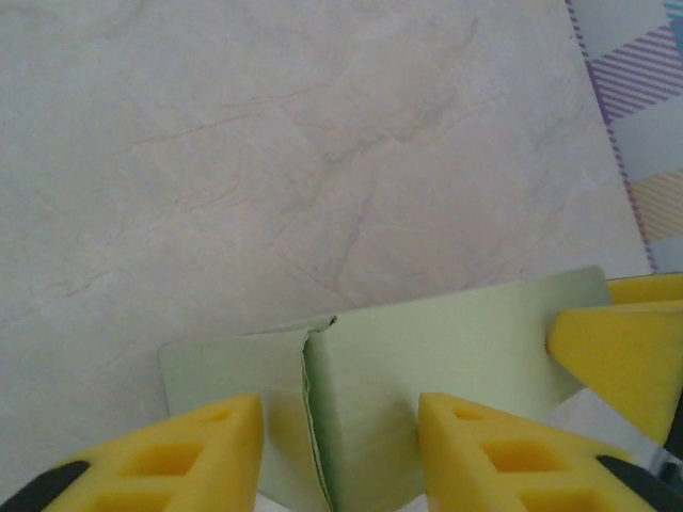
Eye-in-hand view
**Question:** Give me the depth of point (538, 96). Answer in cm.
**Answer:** 41 cm.

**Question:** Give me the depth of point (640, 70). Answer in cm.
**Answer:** 54 cm.

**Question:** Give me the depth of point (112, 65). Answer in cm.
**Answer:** 17 cm.

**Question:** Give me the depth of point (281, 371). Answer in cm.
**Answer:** 9 cm.

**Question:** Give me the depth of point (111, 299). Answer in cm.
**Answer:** 15 cm.

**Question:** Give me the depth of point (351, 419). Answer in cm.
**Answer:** 9 cm.

